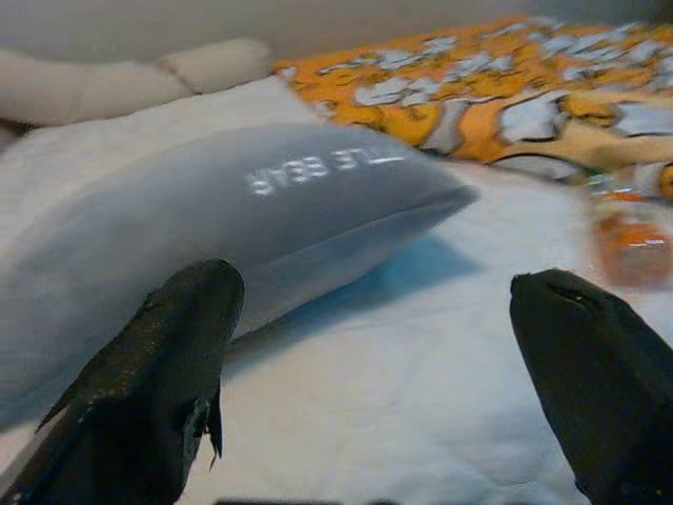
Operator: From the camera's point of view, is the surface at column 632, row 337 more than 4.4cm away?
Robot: yes
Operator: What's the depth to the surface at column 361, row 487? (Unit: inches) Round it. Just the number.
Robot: 12
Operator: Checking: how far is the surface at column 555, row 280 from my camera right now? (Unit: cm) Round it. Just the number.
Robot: 9
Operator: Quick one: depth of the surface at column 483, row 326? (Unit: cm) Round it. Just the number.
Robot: 39
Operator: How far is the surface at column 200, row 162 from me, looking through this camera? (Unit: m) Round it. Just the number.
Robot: 0.35
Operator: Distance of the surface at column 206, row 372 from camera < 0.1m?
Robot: yes
